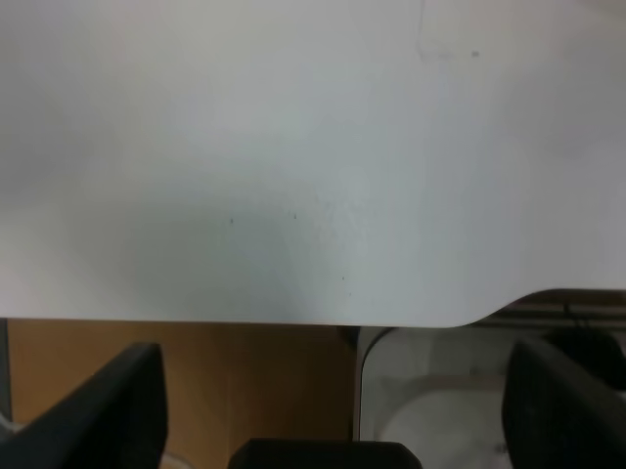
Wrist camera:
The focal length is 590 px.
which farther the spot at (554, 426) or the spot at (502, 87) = The spot at (502, 87).
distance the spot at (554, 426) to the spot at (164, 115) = 24.6 centimeters.
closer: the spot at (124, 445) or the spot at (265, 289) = The spot at (124, 445).
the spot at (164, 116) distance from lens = 29.8 centimeters.
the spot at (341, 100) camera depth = 29.6 centimeters.
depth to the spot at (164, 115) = 29.8 centimeters.
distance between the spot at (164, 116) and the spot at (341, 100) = 8.9 centimeters.
